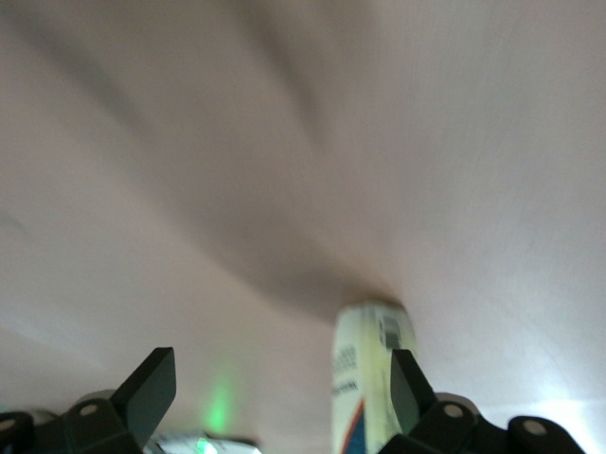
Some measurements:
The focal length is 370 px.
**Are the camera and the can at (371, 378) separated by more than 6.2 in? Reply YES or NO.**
YES

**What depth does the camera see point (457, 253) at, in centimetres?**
27.0

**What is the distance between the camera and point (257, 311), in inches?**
13.8

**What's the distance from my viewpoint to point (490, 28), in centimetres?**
15.6

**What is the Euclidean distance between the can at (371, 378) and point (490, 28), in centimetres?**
24.2

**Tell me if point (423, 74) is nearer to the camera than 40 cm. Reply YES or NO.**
YES

